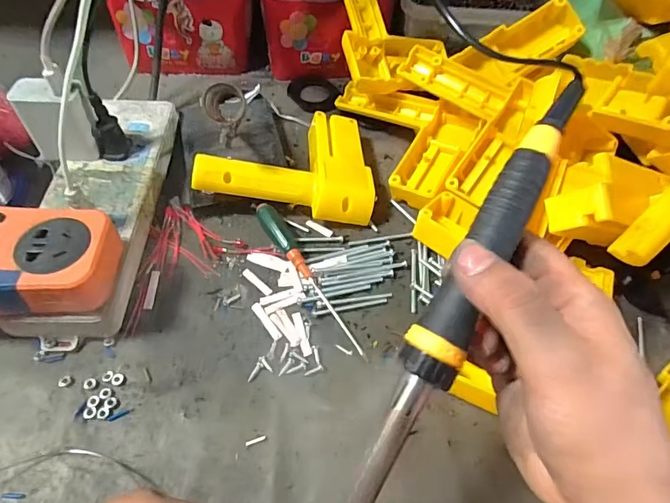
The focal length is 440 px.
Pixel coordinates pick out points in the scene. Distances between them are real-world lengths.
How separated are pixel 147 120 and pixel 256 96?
107mm

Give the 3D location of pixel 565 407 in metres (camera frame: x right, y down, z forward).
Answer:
(0.074, 0.050, 0.143)

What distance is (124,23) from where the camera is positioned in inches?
17.50

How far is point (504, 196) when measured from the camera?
180 mm

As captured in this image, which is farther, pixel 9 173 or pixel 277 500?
pixel 9 173

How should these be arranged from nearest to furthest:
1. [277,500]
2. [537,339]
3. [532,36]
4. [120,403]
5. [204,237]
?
[537,339] < [277,500] < [120,403] < [204,237] < [532,36]

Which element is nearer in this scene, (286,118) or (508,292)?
(508,292)

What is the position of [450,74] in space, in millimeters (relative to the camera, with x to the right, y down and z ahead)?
(104, -160, 400)

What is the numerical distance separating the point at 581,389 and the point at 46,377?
0.30 metres

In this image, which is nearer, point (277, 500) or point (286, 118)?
point (277, 500)

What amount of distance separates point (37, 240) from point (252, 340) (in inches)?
5.79

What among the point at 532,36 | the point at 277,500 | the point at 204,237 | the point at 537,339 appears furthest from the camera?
the point at 532,36

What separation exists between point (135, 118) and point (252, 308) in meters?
0.21

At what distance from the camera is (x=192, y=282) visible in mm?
335

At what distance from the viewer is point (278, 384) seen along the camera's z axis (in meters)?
0.29

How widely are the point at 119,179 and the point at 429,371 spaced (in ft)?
0.97

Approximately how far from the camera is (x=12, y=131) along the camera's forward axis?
386 millimetres

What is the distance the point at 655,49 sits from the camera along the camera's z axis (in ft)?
1.11

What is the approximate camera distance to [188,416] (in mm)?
277

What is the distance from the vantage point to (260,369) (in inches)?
11.69

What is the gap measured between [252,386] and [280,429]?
0.111 feet

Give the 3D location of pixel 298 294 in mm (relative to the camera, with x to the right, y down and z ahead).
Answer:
(-28, 32, 330)

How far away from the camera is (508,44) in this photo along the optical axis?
1.389 ft
